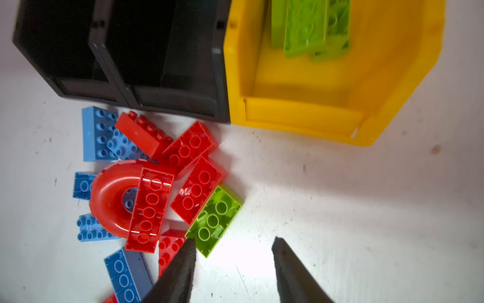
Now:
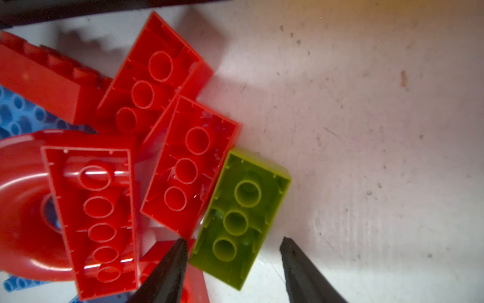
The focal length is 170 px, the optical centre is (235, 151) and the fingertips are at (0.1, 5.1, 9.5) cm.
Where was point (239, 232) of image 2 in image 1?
[213, 226]
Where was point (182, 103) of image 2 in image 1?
[201, 159]
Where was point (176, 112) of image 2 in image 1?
[197, 162]
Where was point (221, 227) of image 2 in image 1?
[205, 222]
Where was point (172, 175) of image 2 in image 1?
[189, 191]
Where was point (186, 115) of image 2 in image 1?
[201, 164]
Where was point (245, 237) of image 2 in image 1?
[215, 229]
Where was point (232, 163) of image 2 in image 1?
[218, 191]
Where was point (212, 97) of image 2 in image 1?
[215, 157]
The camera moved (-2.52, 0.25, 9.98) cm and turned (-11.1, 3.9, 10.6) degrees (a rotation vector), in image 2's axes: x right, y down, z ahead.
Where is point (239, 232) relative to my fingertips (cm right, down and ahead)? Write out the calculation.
Same point in image 1: (213, 226)
Lens distortion: small, but non-square pixels can throw off triangulation
Depth by eye ~ 9.1 cm
Right of the camera ~ 0.2 cm
Down from the camera ~ 4.0 cm
Offset = (right, down, depth) - fingertips = (0.2, 4.0, 9.1) - (0.1, 5.1, 9.5) = (0.1, -1.1, -0.4) cm
Between the fingers? maybe
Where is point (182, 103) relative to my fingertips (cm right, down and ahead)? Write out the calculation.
Same point in image 1: (201, 159)
Lens distortion: small, but non-square pixels can throw off triangulation
Depth by eye ~ 8.8 cm
Right of the camera ~ -2.7 cm
Down from the camera ~ -2.3 cm
Offset = (right, down, depth) - fingertips = (-2.7, -2.3, 8.8) - (0.1, 5.1, 9.5) = (-2.8, -7.4, -0.7) cm
Between the fingers? no
